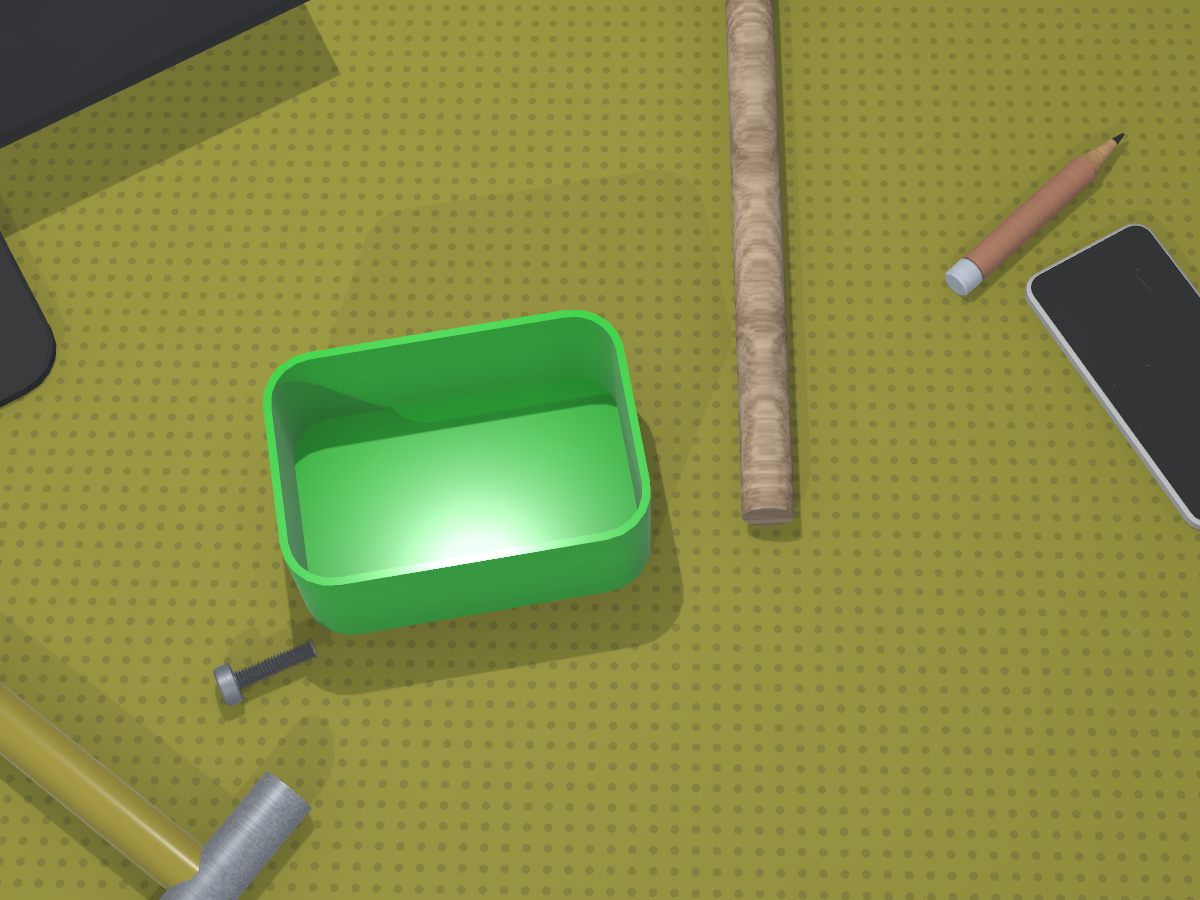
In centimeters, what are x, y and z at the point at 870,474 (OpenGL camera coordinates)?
(13.1, -1.2, -102.9)

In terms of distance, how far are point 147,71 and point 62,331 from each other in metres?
0.141

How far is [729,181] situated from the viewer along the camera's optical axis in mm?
1093

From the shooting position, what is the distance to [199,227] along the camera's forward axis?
1.089 m

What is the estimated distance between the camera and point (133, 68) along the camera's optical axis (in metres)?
1.015

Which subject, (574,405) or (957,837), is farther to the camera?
(574,405)

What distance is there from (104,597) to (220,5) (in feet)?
0.943

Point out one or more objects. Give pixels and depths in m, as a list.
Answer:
- bin [458, 471]: 1.031 m

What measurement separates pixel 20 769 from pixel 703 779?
0.312 meters

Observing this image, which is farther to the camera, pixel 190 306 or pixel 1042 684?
pixel 190 306

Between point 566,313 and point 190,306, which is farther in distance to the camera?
point 190,306

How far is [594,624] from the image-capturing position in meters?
1.003

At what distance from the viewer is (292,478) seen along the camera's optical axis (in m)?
1.013

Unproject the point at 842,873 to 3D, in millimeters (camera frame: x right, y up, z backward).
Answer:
(109, -191, -956)

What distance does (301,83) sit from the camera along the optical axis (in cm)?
112.1

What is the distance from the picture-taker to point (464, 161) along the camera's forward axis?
3.611ft

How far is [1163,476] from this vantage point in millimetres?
1017

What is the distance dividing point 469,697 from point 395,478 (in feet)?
0.380
